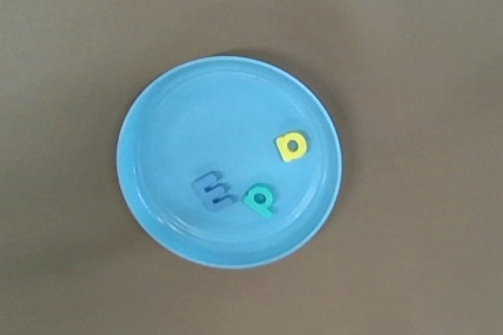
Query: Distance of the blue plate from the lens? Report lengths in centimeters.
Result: 47.9 cm
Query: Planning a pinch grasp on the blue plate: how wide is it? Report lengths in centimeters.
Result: 19.5 cm
